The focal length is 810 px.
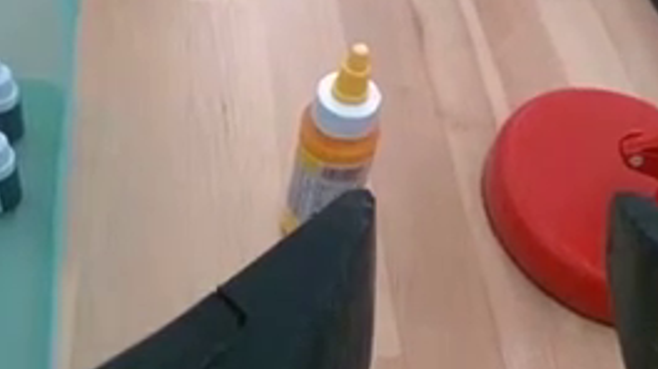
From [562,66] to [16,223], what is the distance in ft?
1.105

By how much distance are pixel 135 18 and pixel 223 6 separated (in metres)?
0.053

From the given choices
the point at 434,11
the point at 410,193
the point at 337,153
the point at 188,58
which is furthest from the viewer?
the point at 434,11

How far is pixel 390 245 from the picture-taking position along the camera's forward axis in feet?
1.347

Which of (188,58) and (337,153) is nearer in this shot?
(337,153)

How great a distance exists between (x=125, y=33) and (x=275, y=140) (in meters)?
0.114

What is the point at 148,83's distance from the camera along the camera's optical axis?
0.452 m

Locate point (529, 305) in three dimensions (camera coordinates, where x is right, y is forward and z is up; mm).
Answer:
(100, 401, -59)

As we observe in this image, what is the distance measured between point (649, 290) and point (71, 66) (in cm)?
35.4

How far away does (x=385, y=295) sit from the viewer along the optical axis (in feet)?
1.290

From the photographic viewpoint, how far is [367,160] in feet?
1.158

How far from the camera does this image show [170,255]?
15.32 inches

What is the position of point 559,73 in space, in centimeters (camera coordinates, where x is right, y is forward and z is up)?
(15.1, 51.5, 7.3)

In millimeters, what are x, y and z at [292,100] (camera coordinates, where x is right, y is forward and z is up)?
(-19, 461, 48)

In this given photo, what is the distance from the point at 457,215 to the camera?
1.410 feet

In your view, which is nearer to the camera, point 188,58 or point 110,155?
point 110,155

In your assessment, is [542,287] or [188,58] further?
[188,58]

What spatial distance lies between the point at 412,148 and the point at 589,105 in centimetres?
10.8

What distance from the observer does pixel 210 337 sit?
0.228 feet

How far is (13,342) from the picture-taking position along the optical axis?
1.156 ft

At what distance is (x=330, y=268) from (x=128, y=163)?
1.150 feet

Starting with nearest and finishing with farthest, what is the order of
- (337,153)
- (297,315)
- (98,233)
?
(297,315) → (337,153) → (98,233)

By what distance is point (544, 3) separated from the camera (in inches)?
22.06
